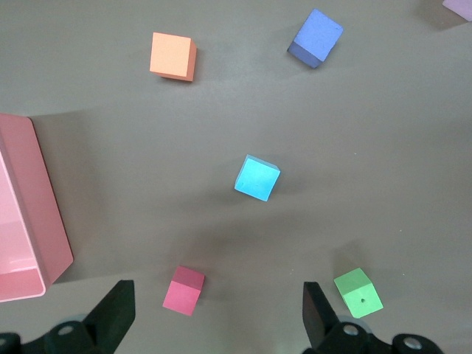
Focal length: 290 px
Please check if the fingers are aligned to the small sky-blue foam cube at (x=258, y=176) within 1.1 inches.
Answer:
no
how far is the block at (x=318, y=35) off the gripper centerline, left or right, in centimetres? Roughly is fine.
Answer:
14 centimetres to the right
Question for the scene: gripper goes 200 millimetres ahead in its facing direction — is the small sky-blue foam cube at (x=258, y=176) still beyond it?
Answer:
yes
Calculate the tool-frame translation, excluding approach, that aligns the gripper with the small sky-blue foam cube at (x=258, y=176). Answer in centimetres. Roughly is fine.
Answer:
4 centimetres to the right; 4 centimetres up
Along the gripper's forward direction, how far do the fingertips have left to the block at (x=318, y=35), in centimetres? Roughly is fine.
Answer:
around 31 centimetres
